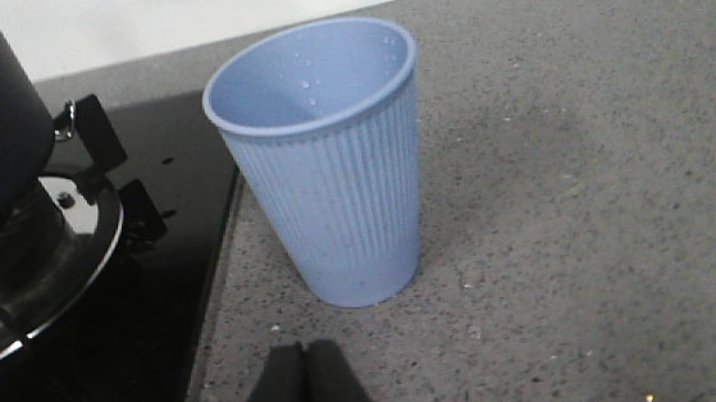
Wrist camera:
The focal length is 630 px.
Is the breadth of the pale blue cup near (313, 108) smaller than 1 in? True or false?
false
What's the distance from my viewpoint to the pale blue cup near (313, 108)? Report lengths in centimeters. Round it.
approximately 29 cm
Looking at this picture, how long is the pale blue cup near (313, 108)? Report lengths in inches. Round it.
approximately 5 in
